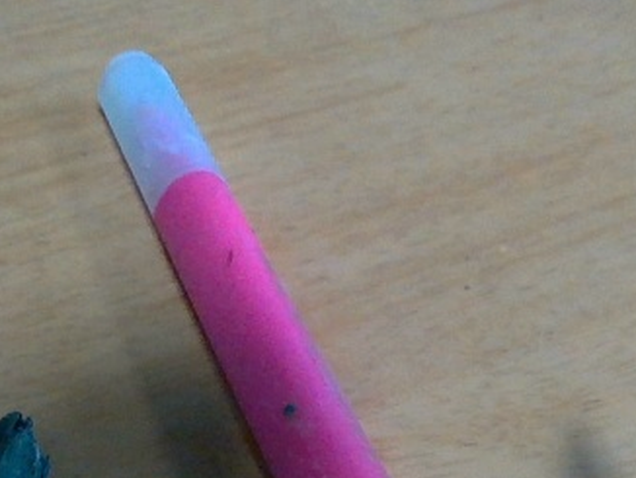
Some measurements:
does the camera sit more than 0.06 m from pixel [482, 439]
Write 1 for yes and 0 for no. 1
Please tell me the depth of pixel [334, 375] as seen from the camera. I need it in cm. Its depth is about 13.3 cm.
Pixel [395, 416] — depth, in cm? About 12.9 cm from the camera.
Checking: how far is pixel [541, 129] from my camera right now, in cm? 17.7 cm, roughly.
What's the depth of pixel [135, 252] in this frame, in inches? About 5.8 in from the camera.
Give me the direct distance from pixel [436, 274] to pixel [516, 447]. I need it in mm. The distance is about 36 mm.
